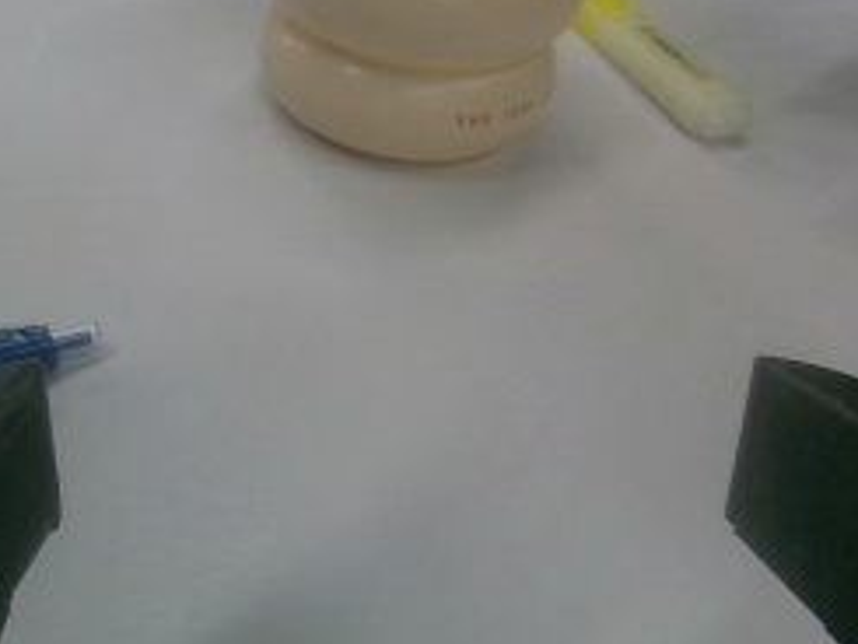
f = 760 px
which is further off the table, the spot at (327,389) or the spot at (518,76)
the spot at (518,76)
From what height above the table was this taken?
14.2 cm
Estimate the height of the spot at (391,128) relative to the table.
1.7 cm
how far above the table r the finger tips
5.5 cm
